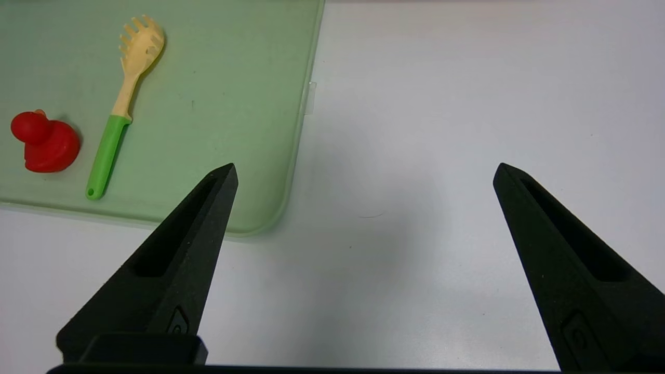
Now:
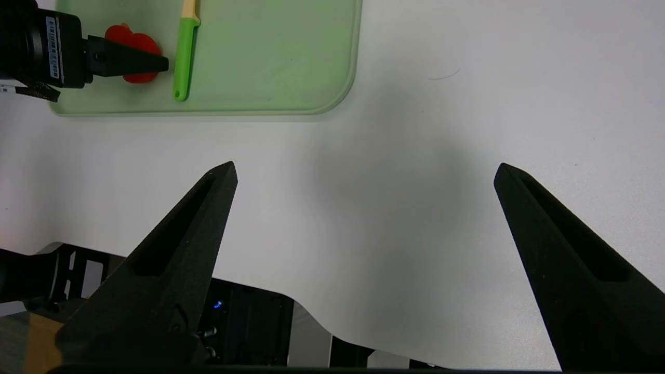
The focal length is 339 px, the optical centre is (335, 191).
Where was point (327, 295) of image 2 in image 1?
out of view
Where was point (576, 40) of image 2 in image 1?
[482, 198]
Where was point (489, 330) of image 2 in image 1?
out of view
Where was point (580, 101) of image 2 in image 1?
[488, 253]
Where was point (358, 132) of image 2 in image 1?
[287, 259]
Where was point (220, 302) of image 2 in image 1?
out of view
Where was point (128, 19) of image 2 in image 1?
[47, 101]
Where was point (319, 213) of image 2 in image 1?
[239, 345]
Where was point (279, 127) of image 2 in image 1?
hidden
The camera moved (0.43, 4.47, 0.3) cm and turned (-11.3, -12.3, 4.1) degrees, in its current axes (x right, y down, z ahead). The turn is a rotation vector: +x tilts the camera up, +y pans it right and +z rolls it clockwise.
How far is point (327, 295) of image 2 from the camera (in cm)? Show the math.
Same point in image 1: out of view, so can't triangulate
Depth by eye: about 25.3 cm
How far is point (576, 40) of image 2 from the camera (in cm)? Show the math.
Same point in image 1: (482, 198)
Lens distortion: small
With the camera's turn undone = (482, 198) rotated by (11.3, 12.3, -4.1) degrees = (581, 112)
Parallax in y = 112 - 40 = 72 px
Pixels from centre = 112 - 191 = -79 px
Depth = (focal length * move down - pixels from centre * move ahead) / parallax = (339 * 4.47 - (-79) * 0.3) / 72 = (1515.33 - (-23.7)) / 72 = 1539.03 / 72 = 21.4 cm
